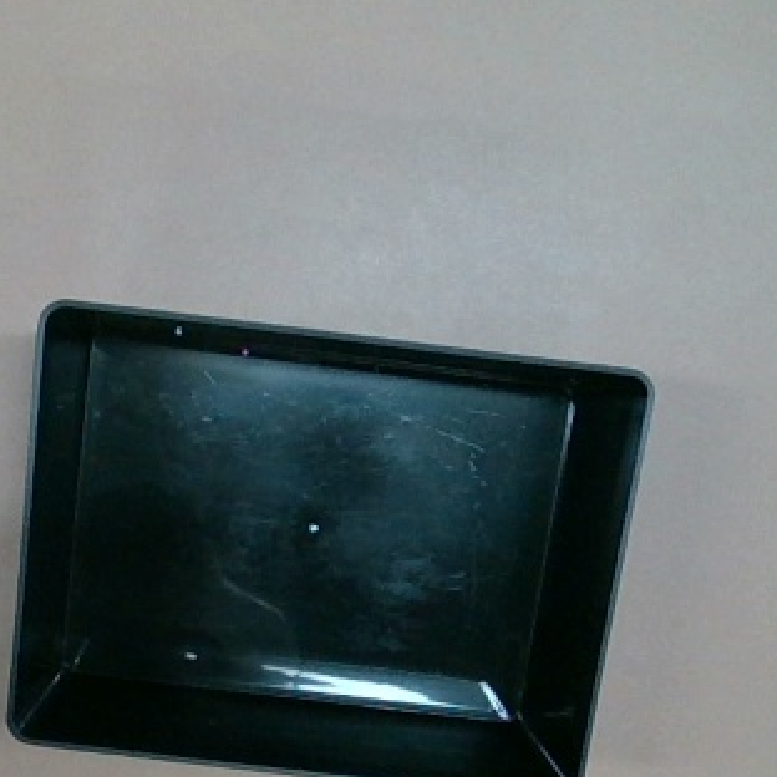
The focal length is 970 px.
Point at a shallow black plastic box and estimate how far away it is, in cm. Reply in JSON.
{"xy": [317, 551], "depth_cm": 61.2}
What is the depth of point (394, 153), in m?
0.572
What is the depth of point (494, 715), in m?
0.623
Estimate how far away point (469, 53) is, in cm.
56.1
